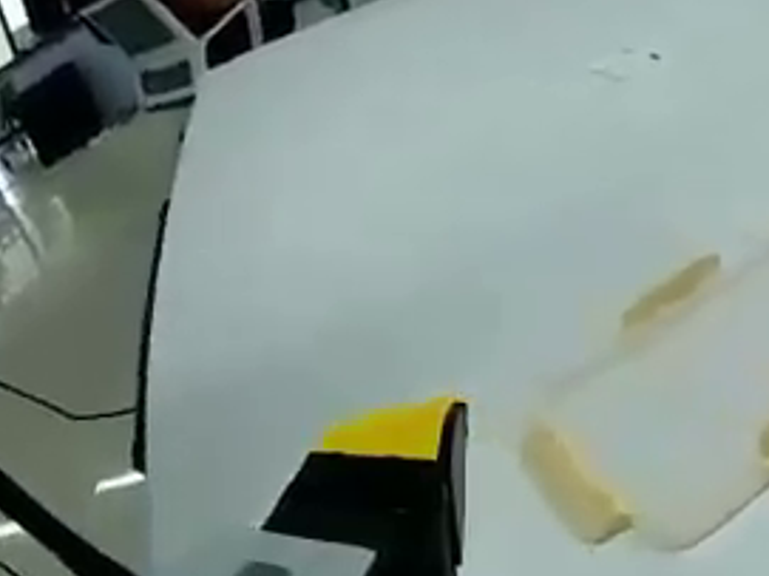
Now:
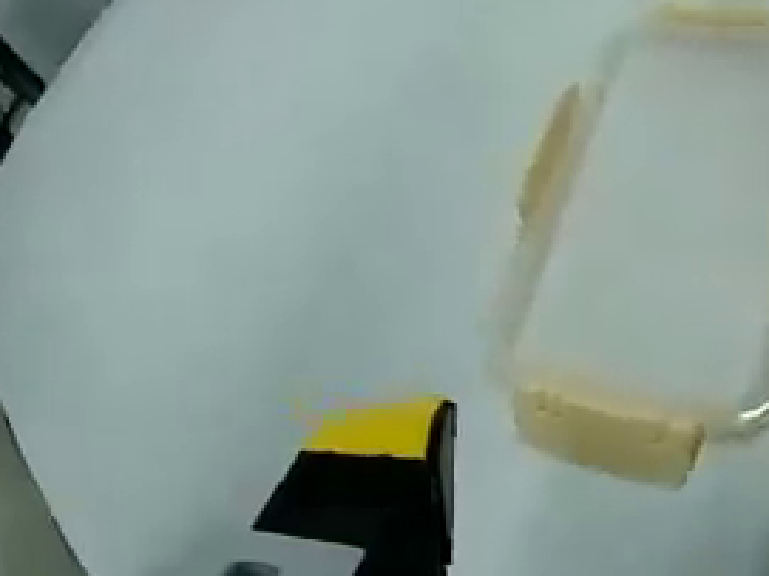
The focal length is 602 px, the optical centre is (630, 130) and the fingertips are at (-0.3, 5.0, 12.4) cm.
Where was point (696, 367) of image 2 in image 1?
[658, 485]
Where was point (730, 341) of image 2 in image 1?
[692, 490]
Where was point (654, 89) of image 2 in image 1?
out of view
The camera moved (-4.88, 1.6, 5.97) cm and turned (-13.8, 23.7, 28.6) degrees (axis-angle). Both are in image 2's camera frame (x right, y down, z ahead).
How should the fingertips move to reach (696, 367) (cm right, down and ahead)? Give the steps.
Match in image 1: (658, 485)
Lens distortion: too large to triangulate
Depth ≈ 19.0 cm
Right of the camera ≈ 2.2 cm
Down from the camera ≈ 7.9 cm
Offset = (right, down, depth) - fingertips = (2.2, 7.9, 19.0) - (-0.3, 5.0, 12.4) = (2.5, 2.9, 6.6) cm
Between the fingers? no
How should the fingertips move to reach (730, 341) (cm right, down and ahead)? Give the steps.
Match in image 1: (692, 490)
Lens distortion: too large to triangulate
Depth ≈ 19.4 cm
Right of the camera ≈ 3.4 cm
Down from the camera ≈ 7.2 cm
Offset = (right, down, depth) - fingertips = (3.4, 7.2, 19.4) - (-0.3, 5.0, 12.4) = (3.7, 2.2, 7.0) cm
Between the fingers? no
